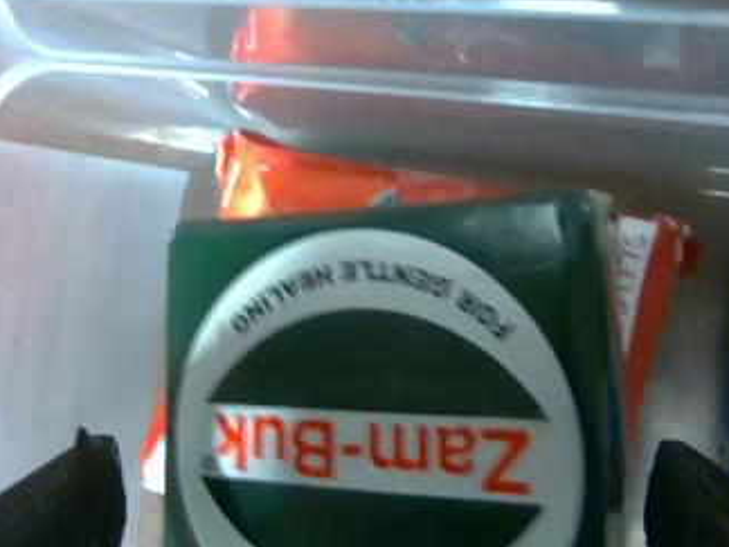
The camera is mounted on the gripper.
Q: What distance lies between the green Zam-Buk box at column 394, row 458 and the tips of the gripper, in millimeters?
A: 7
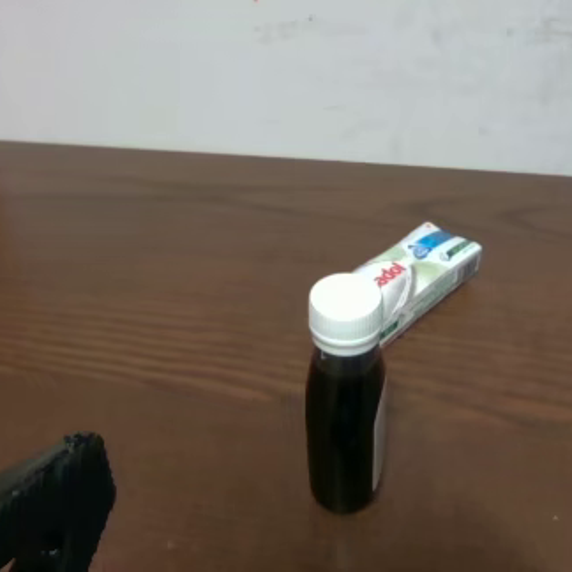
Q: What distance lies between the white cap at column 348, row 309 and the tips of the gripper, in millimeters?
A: 133
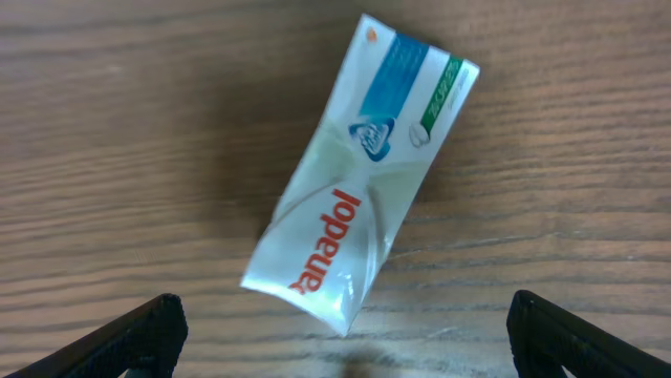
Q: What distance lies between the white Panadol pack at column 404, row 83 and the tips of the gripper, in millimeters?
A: 91
